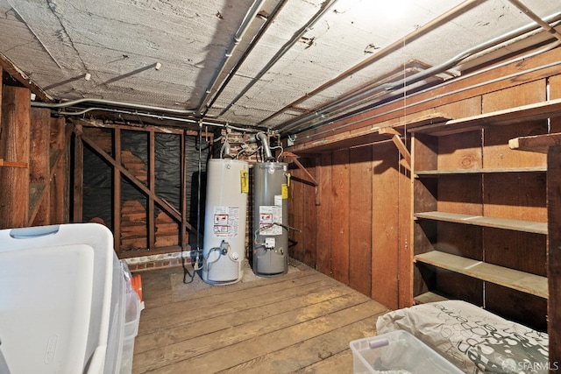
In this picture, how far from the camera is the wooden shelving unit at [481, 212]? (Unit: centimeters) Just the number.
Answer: 216.7
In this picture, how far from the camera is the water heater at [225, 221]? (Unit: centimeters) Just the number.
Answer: 337.0
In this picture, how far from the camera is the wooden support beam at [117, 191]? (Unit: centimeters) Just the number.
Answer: 363.3
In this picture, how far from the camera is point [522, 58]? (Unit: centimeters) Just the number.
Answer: 196.6
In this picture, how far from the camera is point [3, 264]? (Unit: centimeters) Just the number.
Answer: 129.8
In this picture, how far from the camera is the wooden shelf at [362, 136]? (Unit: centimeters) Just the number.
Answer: 259.1
